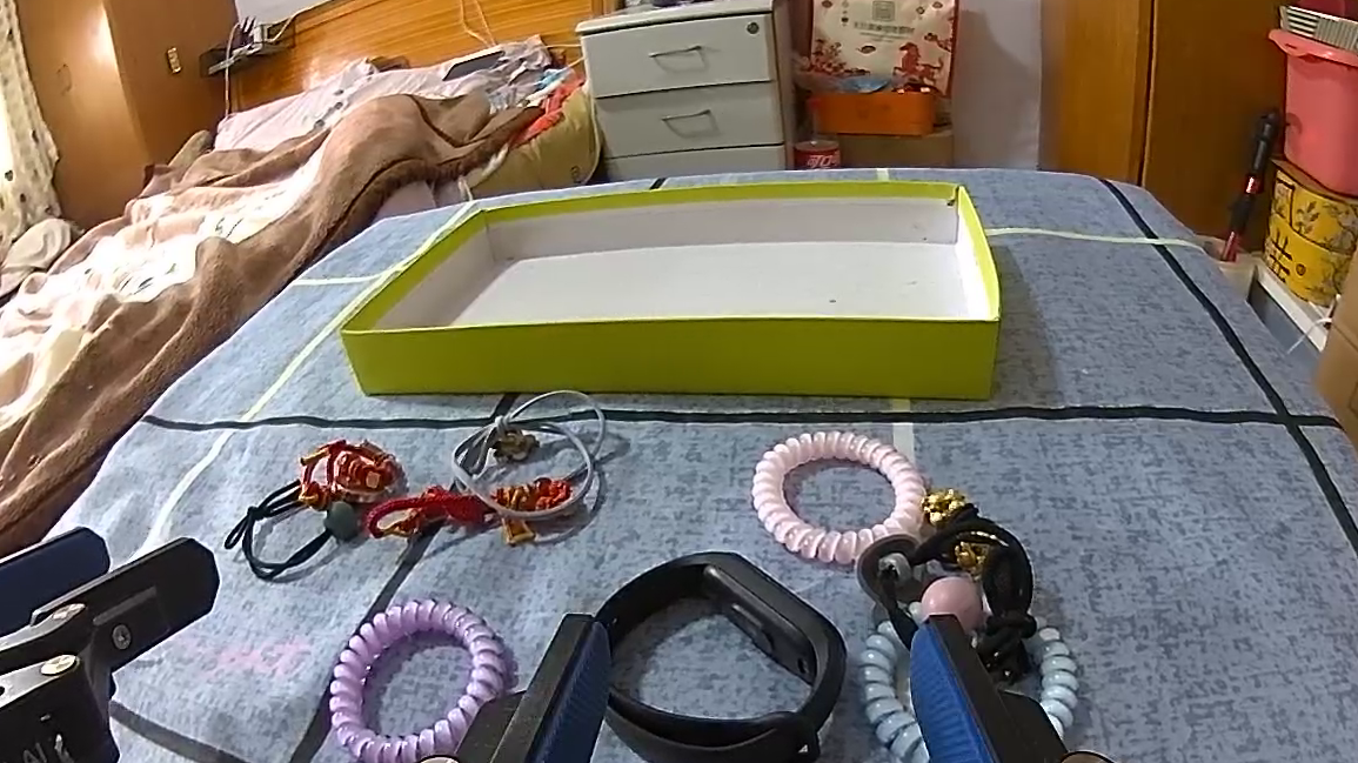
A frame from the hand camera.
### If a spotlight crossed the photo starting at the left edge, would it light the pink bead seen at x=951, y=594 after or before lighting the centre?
after

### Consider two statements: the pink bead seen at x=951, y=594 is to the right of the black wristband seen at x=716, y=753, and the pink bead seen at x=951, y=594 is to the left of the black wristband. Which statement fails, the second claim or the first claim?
the second claim

